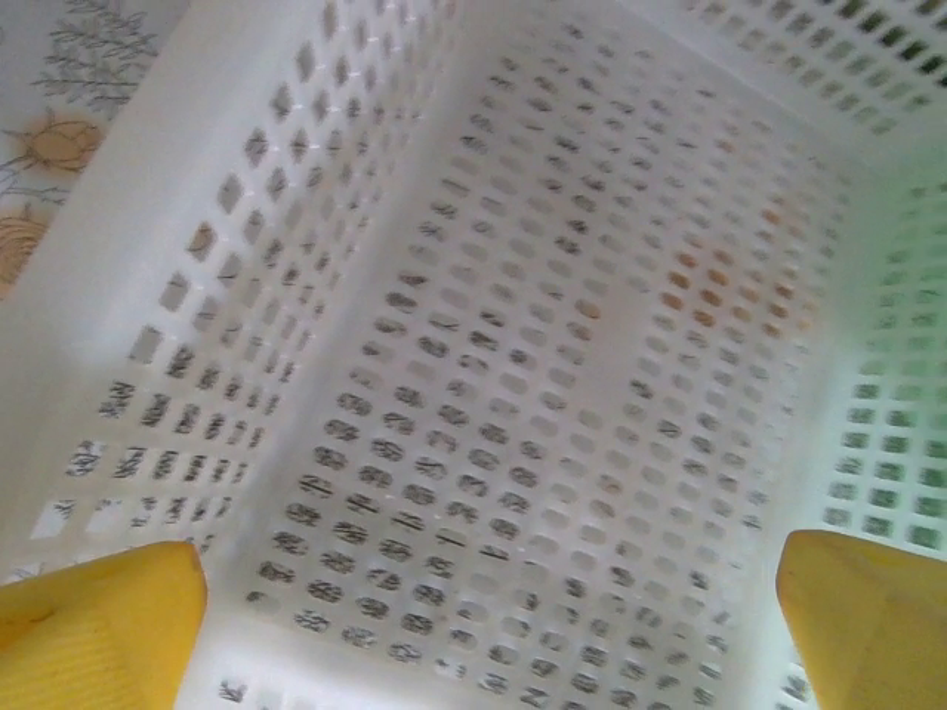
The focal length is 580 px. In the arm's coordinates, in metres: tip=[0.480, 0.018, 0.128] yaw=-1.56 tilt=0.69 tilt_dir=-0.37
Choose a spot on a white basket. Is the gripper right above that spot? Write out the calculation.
White basket: at (484, 317)
Where the gripper would land: (397, 516)
Offset right in the image ≈ 0.030 m
Offset up in the image ≈ 0.067 m
Image right, in the arm's axes = (cos(yaw), sin(yaw)) = (cos(-1.56), sin(-1.56)) = (0.011, -1.000)
Image up, in the arm's axes = (-sin(yaw), cos(yaw)) = (1.000, 0.011)
Move = offset right × image right + offset up × image up = 0.030 × (0.011, -1.000) + 0.067 × (1.000, 0.011) = (0.067, -0.029) m
Target = tip + move = (0.480, 0.018) + (0.067, -0.029) = (0.547, -0.011) m
Distance to move = √(0.067² + (-0.029)²) = 0.073 m
Lined up (within 0.02 m)? 0.073 ≥ 0.02, so no
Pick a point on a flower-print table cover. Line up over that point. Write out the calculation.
Flower-print table cover: at (77, 58)
Where the gripper would land: (397, 516)
Offset right in the image ≈ -0.105 m
Offset up in the image ≈ 0.147 m
Image right, in the arm's axes = (cos(yaw), sin(yaw)) = (cos(-1.56), sin(-1.56)) = (0.011, -1.000)
Image up, in the arm's axes = (-sin(yaw), cos(yaw)) = (1.000, 0.011)
Move = offset right × image right + offset up × image up = -0.105 × (0.011, -1.000) + 0.147 × (1.000, 0.011) = (0.146, 0.107) m
Target = tip + move = (0.480, 0.018) + (0.146, 0.107) = (0.626, 0.125) m
Distance to move = √(0.146² + 0.107²) = 0.181 m
Lined up already (within 0.02 m)? 0.181 ≥ 0.02, so no
